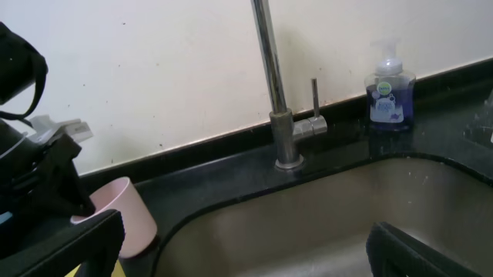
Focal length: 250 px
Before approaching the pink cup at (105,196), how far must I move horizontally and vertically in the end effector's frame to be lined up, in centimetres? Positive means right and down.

-19, +15

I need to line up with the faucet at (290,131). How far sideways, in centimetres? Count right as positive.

+7

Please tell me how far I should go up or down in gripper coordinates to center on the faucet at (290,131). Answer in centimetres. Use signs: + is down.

+11

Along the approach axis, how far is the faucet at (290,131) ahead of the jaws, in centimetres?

31

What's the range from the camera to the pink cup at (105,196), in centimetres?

34

